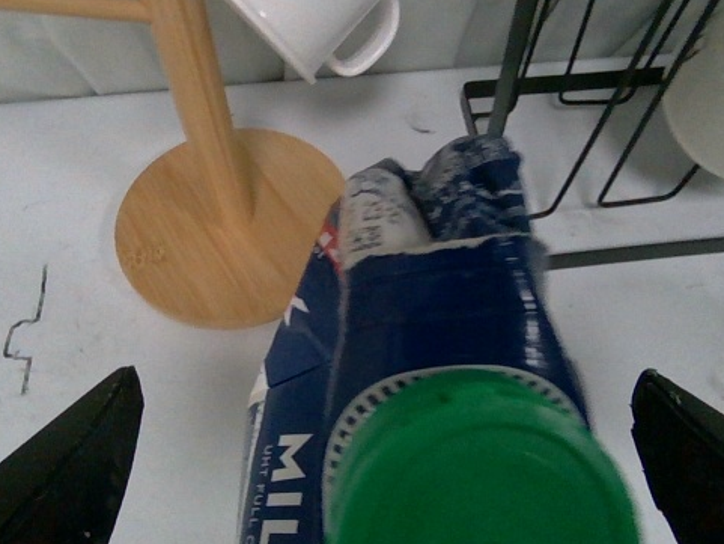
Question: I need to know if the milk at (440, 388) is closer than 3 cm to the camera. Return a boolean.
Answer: False

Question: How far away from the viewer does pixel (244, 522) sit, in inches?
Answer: 5.7 in

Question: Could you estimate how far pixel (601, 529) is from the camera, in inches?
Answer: 2.2 in

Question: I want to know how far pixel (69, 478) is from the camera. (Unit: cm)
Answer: 7.4 cm

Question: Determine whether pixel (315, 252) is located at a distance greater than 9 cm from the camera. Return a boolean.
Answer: True

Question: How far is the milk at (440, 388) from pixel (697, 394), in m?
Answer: 0.268 m

